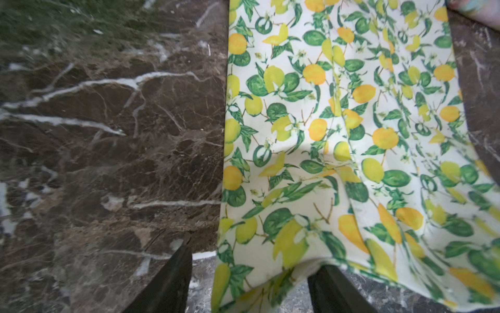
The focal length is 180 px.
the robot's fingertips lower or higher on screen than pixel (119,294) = higher
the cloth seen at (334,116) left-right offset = right by 3.5 in
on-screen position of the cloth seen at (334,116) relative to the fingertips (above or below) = above
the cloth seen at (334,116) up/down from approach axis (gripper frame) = up by 1.6 in
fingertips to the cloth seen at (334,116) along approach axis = 4.6 in
